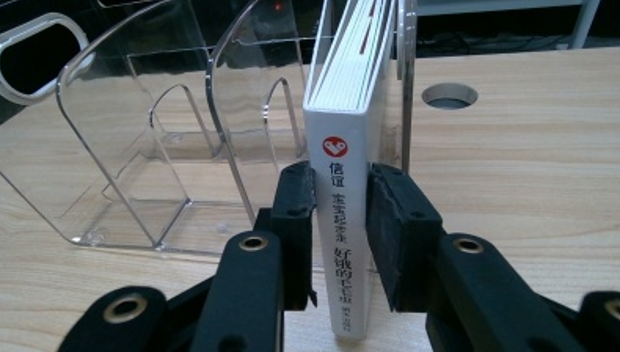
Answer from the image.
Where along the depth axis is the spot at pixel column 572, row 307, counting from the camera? 16.3 centimetres
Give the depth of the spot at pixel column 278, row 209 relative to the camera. 7.8 centimetres
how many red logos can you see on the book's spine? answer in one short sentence there's one red logo on the spine.
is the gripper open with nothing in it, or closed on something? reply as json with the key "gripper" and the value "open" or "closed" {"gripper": "closed"}
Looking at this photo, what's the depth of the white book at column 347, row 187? 9.6 centimetres
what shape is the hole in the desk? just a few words round, like a circle
